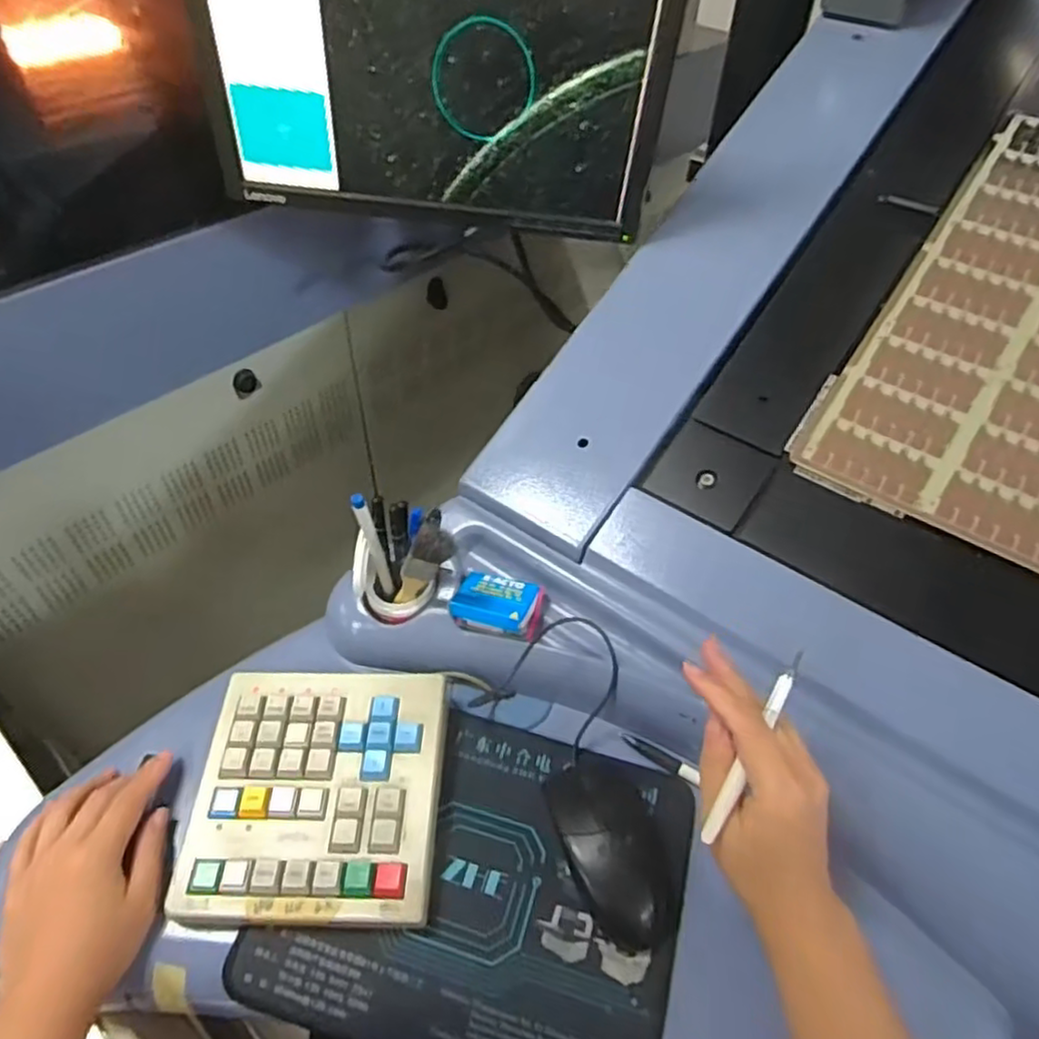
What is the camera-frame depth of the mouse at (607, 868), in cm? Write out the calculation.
Opposite edges: (579, 761), (654, 949)
Real span across the line of sight: about 13.0 cm
Apparent span = sqrt((654 - 579)^2 + (949 - 761)^2) = 202 px
Focal length: about 700 px
Distance = focal length * real span / apparent span = 700 * 13.0 / 202 = 45.0 cm
